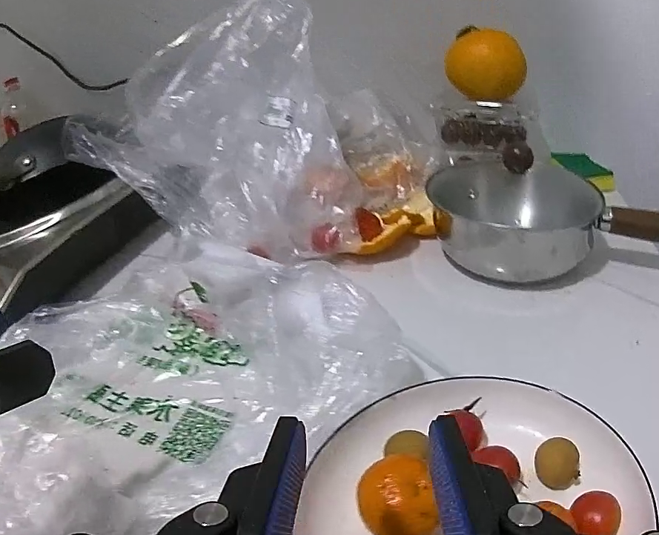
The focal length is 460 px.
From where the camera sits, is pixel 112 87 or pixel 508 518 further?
pixel 112 87

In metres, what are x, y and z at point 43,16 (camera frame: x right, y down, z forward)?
(-0.575, -0.509, 0.676)

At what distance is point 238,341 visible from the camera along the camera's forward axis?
0.33m

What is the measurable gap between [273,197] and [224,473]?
0.828 feet

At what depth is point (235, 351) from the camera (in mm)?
350

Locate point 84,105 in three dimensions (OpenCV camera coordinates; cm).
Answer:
(-47.6, -32.0, 75.6)

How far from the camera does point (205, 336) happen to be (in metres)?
0.37

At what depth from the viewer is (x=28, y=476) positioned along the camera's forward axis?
252mm

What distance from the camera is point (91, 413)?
1.008ft

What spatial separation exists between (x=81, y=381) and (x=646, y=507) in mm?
406

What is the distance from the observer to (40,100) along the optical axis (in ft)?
2.52

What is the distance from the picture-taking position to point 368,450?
233 millimetres

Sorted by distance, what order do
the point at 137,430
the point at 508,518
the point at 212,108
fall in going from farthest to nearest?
the point at 212,108 > the point at 137,430 > the point at 508,518

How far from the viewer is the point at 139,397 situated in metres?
0.32

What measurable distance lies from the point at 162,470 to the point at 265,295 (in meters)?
0.16

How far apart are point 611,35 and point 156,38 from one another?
0.70 meters

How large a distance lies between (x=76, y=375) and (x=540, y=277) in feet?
1.34

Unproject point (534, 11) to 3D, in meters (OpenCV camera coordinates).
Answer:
(0.265, -0.354, 0.503)

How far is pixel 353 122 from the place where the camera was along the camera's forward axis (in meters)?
0.50

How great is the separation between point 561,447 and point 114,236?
52.2 centimetres

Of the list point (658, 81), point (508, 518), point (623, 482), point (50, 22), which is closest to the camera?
point (508, 518)

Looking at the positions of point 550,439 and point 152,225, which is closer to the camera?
point 550,439

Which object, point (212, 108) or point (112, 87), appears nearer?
point (212, 108)
